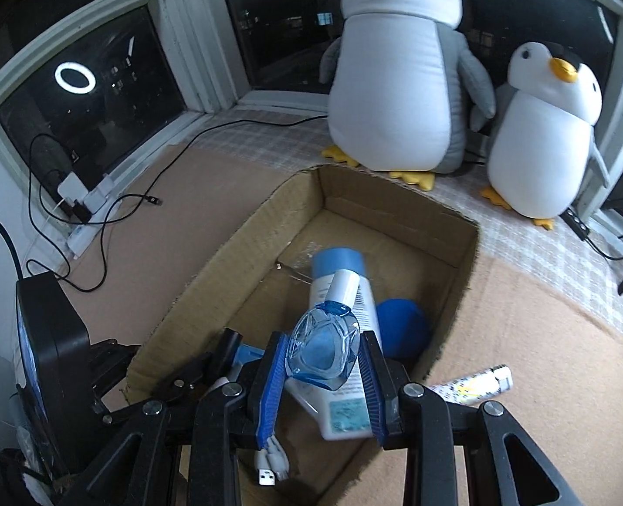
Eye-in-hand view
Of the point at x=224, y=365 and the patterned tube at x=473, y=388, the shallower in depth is the patterned tube at x=473, y=388.
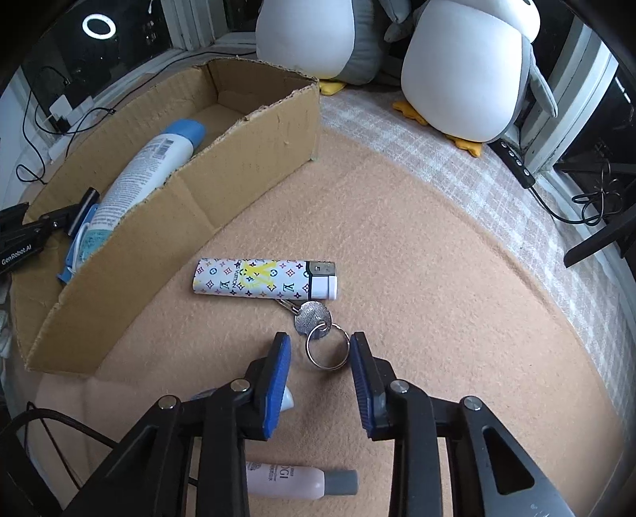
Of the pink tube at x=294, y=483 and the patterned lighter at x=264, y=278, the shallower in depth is the pink tube.
